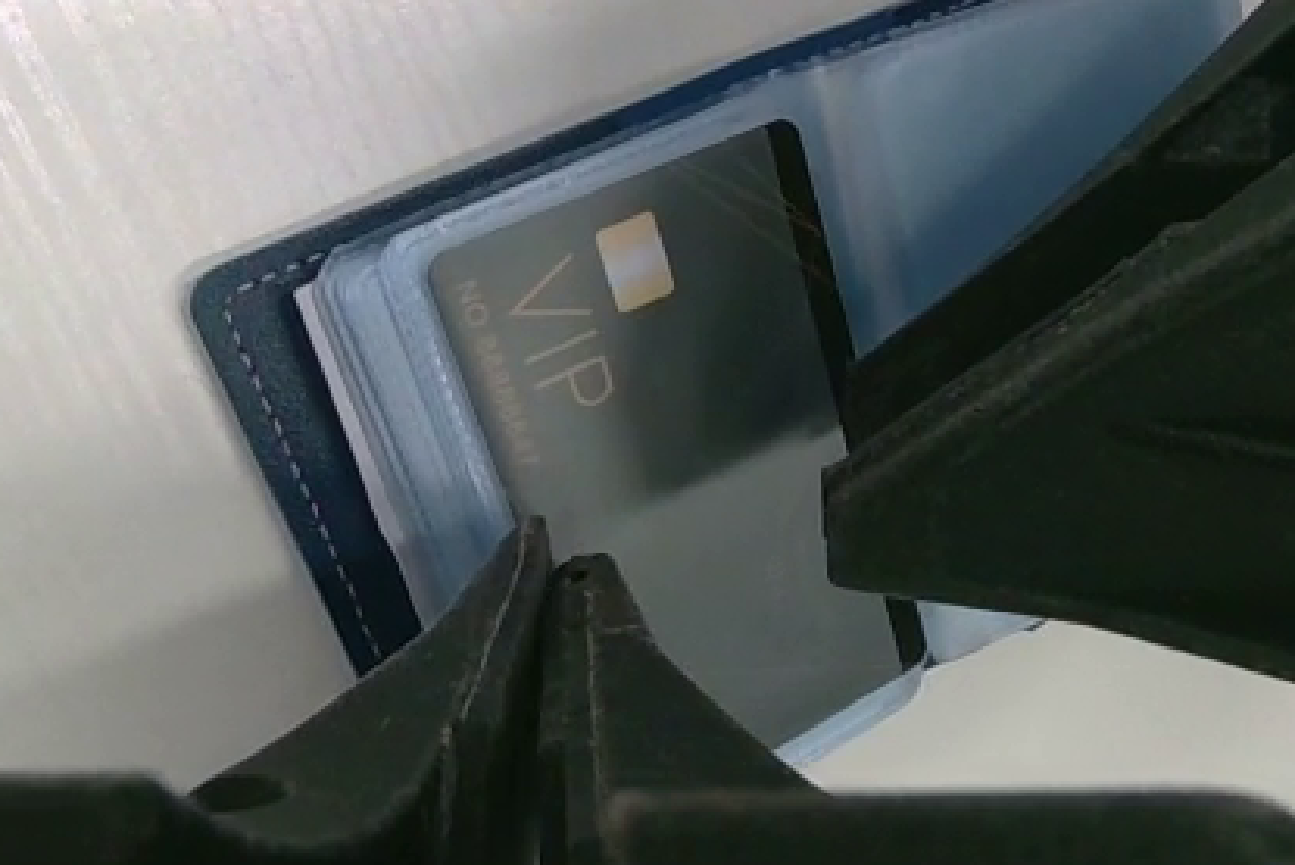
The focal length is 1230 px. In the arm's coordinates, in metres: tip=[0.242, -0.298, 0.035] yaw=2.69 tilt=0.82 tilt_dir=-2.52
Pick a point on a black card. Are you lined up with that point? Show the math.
Black card: pixel (647, 332)
Going straight down, the gripper lands at: (493, 543)
Error right in the image ≈ 0.017 m
Error up in the image ≈ 0.029 m
Image right, in the arm's axes = (cos(yaw), sin(yaw)) = (cos(2.69), sin(2.69)) = (-0.900, 0.436)
Image up, in the arm's axes = (-sin(yaw), cos(yaw)) = (-0.436, -0.900)
Move = error right × image right + error up × image up = 0.017 × (-0.900, 0.436) + 0.029 × (-0.436, -0.900) = (-0.028, -0.019) m
New position = tip + move = (0.242, -0.298) + (-0.028, -0.019) = (0.214, -0.317) m
Distance to move = √((-0.028)² + (-0.019)²) = 0.034 m
Lined up (within 0.02 m)? 0.034 ≥ 0.02, so no
